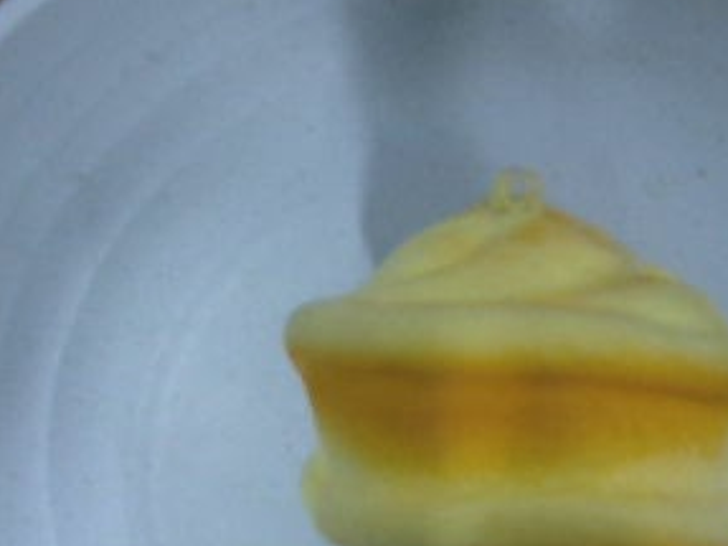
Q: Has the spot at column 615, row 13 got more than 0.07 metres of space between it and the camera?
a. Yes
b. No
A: a.
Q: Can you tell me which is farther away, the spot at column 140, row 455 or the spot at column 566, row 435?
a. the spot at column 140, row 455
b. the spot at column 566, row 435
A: a.
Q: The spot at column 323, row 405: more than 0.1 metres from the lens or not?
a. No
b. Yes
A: b.
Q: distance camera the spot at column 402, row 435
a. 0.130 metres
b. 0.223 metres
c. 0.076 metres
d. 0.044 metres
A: a.
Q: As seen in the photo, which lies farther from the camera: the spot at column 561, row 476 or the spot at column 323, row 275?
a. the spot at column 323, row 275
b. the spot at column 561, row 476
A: a.
